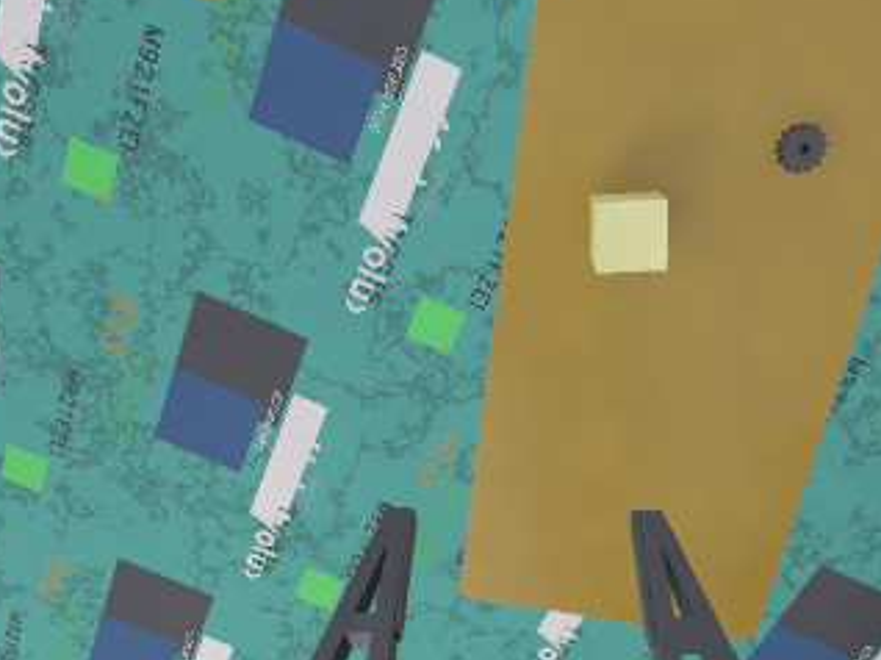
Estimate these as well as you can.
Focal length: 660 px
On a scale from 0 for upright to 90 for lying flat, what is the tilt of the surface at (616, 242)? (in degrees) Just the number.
90
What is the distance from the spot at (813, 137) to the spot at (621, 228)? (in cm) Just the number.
11.7
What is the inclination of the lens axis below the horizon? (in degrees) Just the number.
71
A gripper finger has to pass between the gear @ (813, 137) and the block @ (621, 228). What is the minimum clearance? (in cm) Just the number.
6.7
